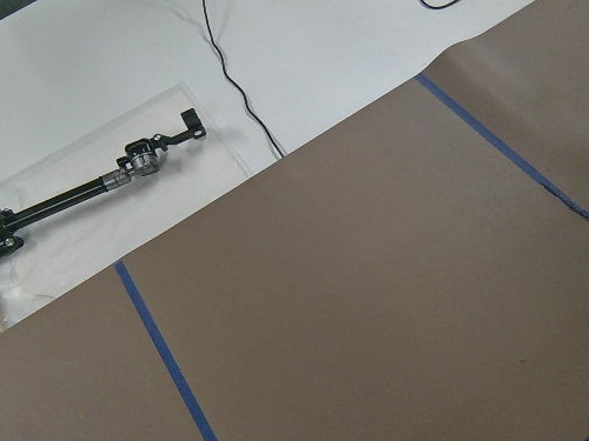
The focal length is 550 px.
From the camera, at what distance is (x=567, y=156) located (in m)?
0.558

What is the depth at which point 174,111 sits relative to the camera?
33.00 inches

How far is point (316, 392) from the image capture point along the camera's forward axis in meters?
0.481

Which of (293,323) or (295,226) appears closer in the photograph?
(293,323)

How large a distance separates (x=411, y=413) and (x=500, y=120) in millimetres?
331

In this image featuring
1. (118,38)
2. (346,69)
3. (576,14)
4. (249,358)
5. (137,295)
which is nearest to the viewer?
(249,358)

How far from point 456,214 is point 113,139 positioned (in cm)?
52.8

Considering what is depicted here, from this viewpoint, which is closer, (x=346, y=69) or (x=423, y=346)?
(x=423, y=346)

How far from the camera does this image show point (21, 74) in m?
0.942

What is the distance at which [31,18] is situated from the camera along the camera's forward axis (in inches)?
40.15

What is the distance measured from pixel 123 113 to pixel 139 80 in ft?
0.225

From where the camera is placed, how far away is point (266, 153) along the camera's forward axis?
30.15 inches

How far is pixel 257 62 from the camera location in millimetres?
862

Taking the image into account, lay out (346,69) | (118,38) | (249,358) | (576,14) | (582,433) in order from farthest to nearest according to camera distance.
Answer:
1. (118,38)
2. (346,69)
3. (576,14)
4. (249,358)
5. (582,433)

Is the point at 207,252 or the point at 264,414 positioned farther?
the point at 207,252

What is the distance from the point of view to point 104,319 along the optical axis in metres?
0.558

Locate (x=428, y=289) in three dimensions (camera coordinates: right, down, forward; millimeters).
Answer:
(126, 66, 512)

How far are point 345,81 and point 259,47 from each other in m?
0.161

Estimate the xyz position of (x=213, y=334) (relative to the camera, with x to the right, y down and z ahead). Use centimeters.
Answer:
(-7.8, 11.1, 52.8)

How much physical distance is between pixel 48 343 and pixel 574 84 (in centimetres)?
62.3

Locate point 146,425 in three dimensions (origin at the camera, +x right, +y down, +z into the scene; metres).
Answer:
(-0.135, 0.187, 0.494)

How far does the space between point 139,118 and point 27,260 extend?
26.3 cm

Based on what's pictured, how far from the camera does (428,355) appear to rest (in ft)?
1.576
